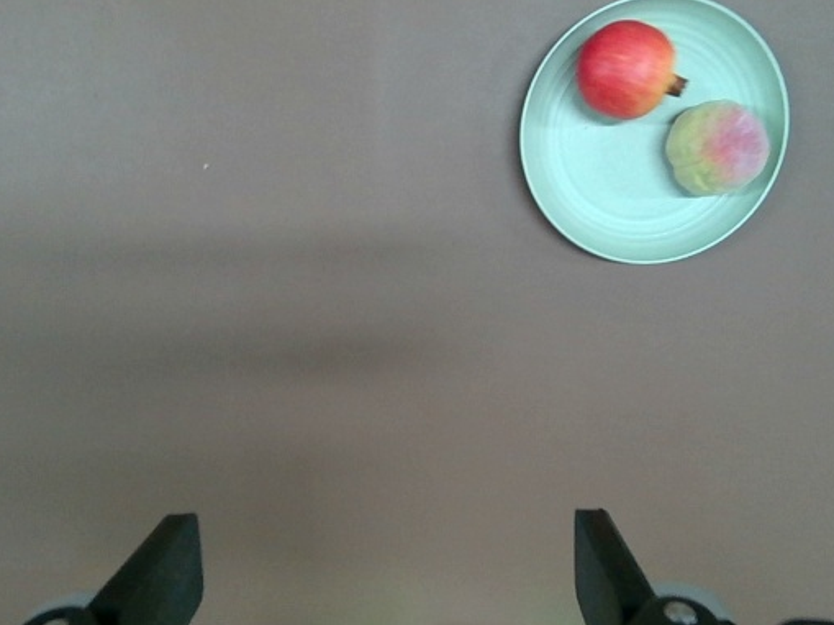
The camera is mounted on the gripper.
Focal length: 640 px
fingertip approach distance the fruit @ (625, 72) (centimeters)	34.4
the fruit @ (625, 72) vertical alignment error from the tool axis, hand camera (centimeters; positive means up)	+18.7
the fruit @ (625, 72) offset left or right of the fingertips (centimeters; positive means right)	+16.4
